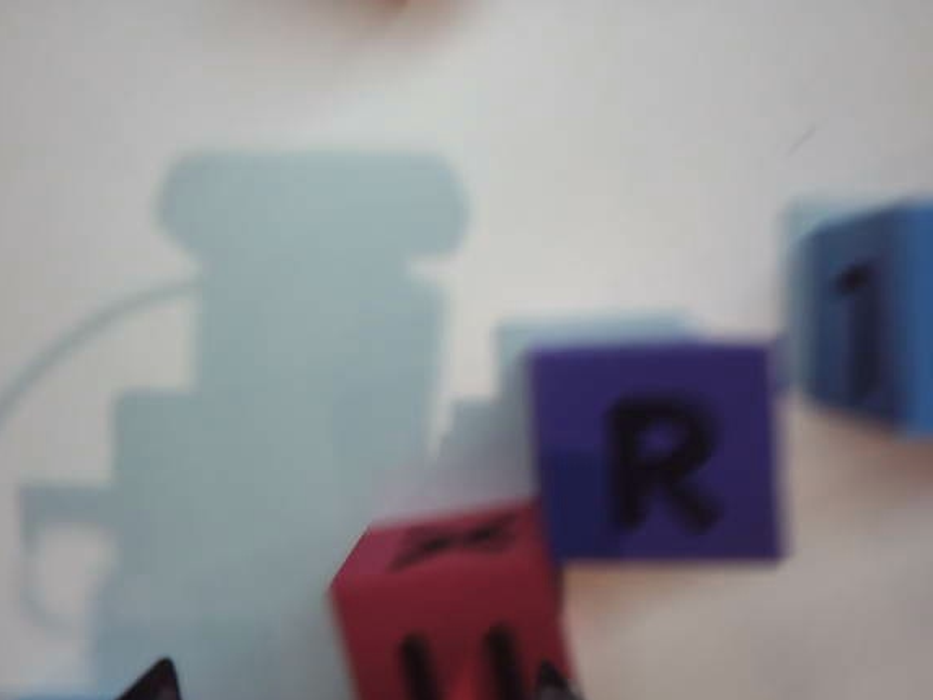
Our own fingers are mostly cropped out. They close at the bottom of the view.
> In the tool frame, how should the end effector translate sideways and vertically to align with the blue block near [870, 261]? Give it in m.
0.107 m to the right, 0.025 m up.
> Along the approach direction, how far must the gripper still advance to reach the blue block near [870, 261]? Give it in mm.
94 mm.
